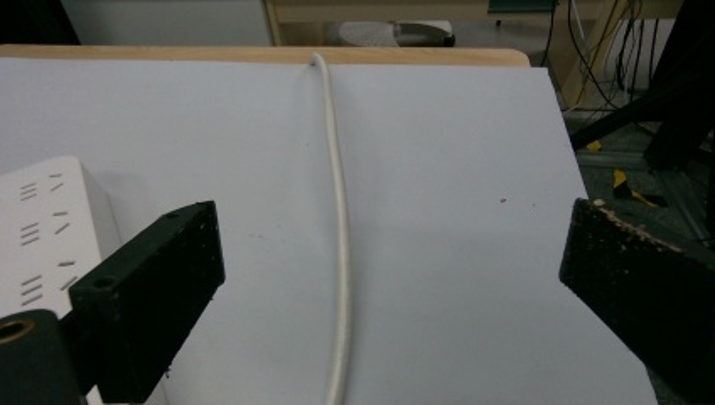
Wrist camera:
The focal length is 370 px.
farthest of the point at (449,95) and the point at (381,216): The point at (449,95)
the point at (388,282) z-depth: 7.3 inches
the point at (41,132) depth value: 13.0 inches
the point at (240,304)–the point at (444,360) distance: 3.9 inches
